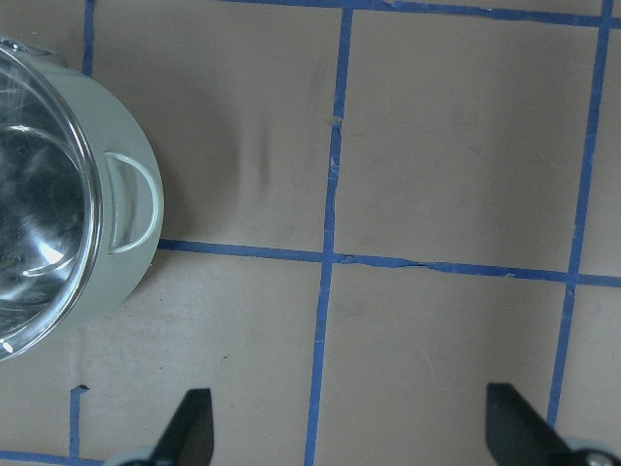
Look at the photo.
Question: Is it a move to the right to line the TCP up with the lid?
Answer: No.

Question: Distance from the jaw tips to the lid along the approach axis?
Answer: 24.3 cm.

